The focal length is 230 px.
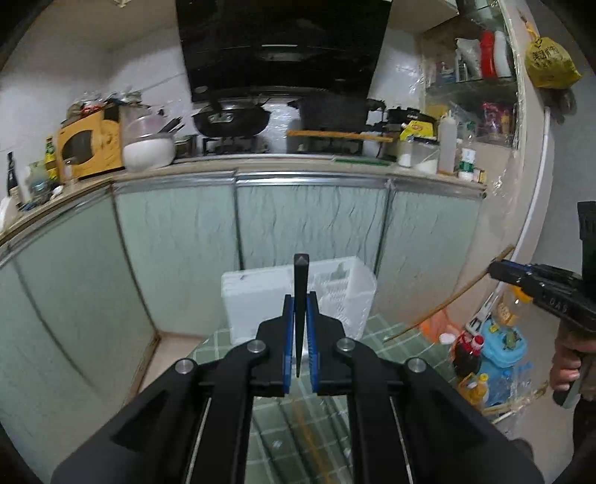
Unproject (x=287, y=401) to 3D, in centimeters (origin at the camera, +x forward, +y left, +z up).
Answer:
(32.8, 1.9, -26.5)

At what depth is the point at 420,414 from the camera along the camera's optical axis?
46 millimetres

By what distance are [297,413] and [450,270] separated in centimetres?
80.5

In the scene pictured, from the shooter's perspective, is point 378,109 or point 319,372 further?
point 378,109

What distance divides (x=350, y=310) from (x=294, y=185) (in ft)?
1.28

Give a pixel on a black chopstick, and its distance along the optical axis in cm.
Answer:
[300,298], 11.2 cm

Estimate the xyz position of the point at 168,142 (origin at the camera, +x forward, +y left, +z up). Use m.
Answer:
(0.581, 0.405, 0.328)

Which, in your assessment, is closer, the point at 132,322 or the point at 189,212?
the point at 189,212

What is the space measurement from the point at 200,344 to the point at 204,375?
0.43 metres

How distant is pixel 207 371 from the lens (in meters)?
0.07

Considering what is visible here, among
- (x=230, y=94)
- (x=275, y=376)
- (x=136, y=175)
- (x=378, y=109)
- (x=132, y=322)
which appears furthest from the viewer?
(x=378, y=109)

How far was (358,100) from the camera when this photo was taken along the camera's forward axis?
0.72 m

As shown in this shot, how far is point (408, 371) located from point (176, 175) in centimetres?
69.3

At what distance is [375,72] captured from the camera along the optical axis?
915 mm

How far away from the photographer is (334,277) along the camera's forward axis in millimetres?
420

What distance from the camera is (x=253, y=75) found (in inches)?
32.93

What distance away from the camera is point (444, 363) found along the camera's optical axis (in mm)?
375

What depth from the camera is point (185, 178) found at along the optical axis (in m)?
0.58
